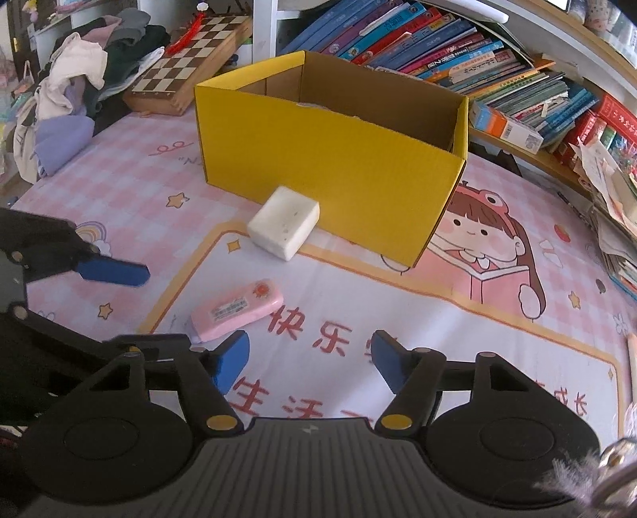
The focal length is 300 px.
the white block eraser how wide
A rough figure will do.
Answer:
5 centimetres
Is the chessboard nearer to the camera than the white block eraser, or the other way round?
Answer:
the white block eraser
In three-dimensional space, how far apart are the yellow box @ (377, 164) and the chessboard @ (167, 89)? A rough figure will do.
Answer:
41 centimetres
camera to the yellow box distance pls
A rough figure will do.
Answer:
20 centimetres
